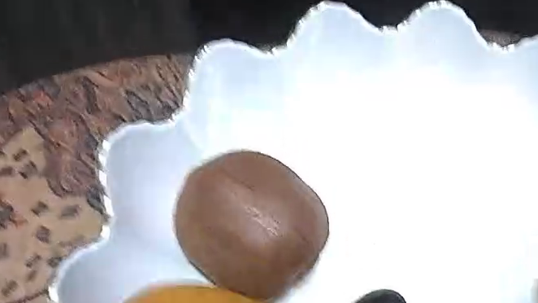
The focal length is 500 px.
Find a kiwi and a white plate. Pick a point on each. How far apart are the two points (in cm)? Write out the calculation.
Kiwi: at (252, 224), depth ≈ 18.7 cm
White plate: at (431, 102), depth ≈ 24.4 cm
Offset in the image plane ≈ 10.8 cm
Depth offset = 24.4 − 18.7 = 5.7 cm
Straight-line distance = √(offset in the image plane² + depth offset²) = √(10.8² + 5.7²) = 12.2 cm
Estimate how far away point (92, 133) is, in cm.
28.4
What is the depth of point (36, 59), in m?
0.413
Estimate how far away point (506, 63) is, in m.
0.231
